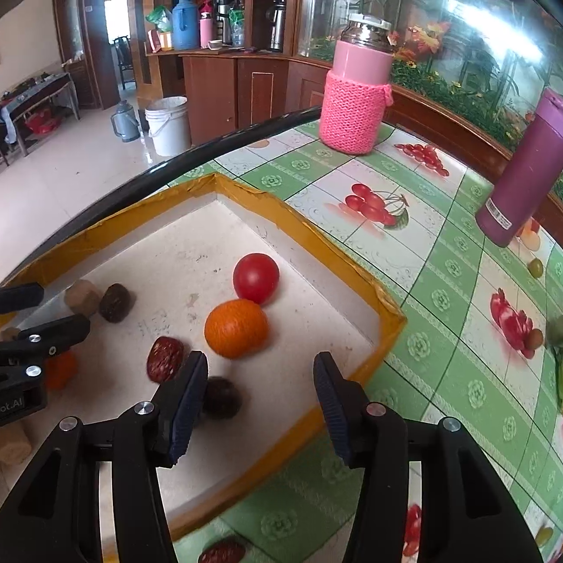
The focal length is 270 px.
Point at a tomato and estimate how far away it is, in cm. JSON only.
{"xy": [256, 277], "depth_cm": 15.6}
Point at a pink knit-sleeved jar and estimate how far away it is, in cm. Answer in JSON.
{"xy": [356, 87], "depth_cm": 21.2}
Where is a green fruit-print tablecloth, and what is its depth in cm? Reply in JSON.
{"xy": [434, 303], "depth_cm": 18.1}
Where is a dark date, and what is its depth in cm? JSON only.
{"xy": [221, 399], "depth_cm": 13.2}
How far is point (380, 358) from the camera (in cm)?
11.6
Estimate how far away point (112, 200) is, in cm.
22.0
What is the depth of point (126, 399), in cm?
13.8
